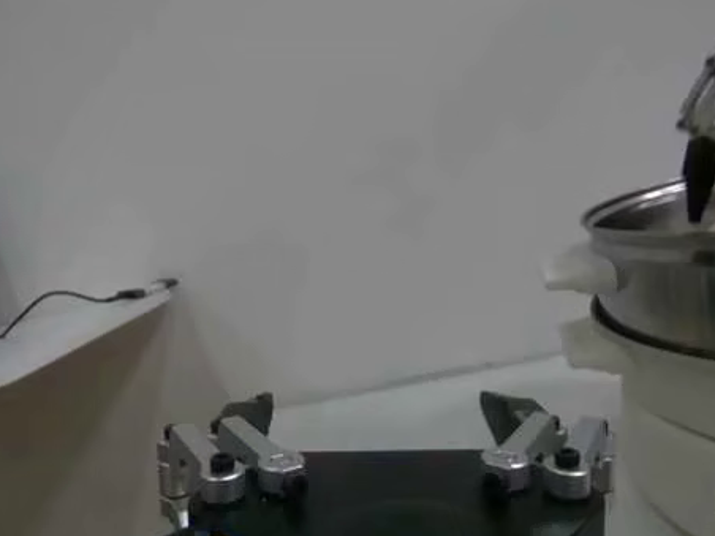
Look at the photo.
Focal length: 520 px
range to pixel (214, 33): 677 millimeters.
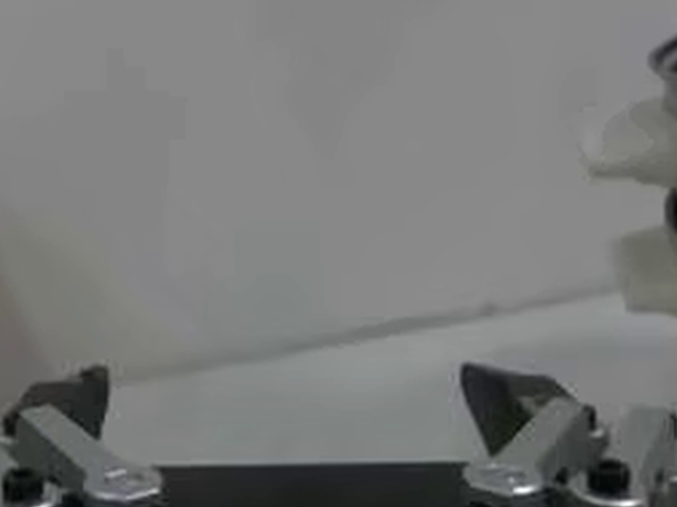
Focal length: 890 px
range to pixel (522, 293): 739 millimeters.
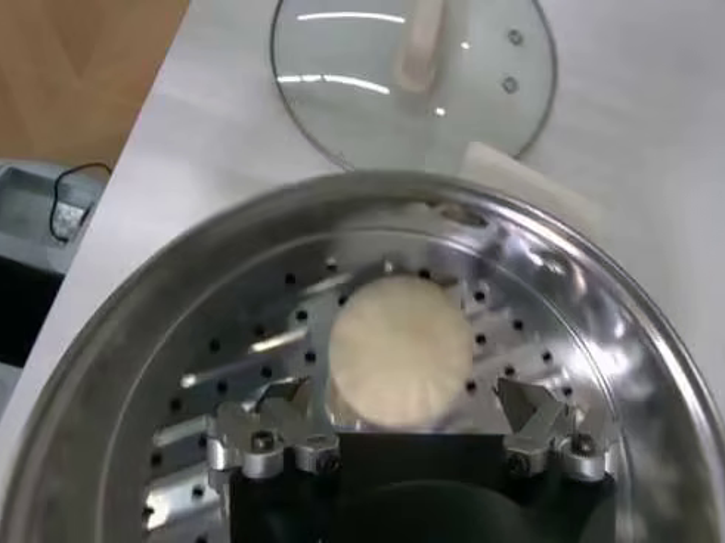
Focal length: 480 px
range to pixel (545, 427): 162 millimeters.
